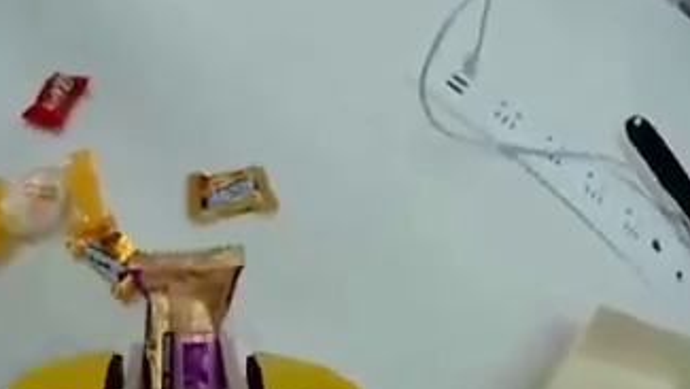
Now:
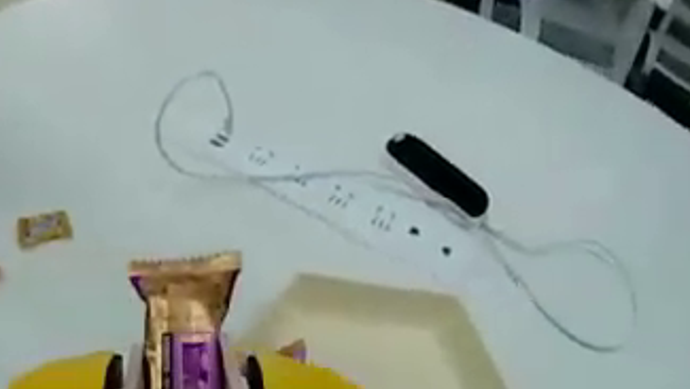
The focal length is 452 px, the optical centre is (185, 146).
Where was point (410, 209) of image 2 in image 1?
[651, 216]
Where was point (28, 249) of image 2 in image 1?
[205, 225]
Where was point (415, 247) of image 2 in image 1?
[658, 268]
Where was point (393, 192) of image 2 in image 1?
[636, 190]
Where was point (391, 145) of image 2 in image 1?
[630, 128]
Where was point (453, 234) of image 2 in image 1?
[683, 256]
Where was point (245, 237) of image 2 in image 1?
[510, 234]
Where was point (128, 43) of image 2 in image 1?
out of view
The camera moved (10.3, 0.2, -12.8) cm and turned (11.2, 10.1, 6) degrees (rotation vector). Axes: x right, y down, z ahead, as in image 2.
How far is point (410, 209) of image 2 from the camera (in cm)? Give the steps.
Match in image 1: (651, 216)
Lens distortion: too large to triangulate
Estimated depth ≈ 35.9 cm
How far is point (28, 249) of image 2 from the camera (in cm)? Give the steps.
Match in image 1: (205, 225)
Lens distortion: too large to triangulate
Estimated depth ≈ 33.7 cm
